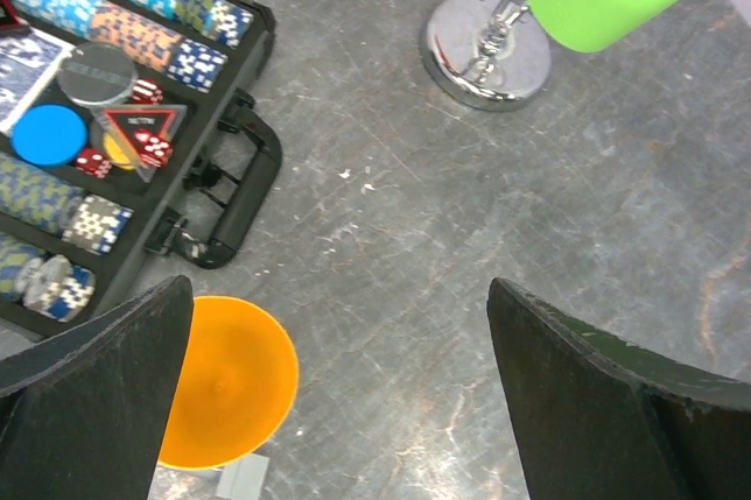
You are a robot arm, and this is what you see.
For the fingers to line up with the poker chip case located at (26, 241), the hand should shift 22.3 centimeters to the left.
The remaining forward travel before the fingers are even with the poker chip case is 13.6 centimeters.
The fingertips would come level with the yellow-orange bowl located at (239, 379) after a forward move of 3.2 centimeters.
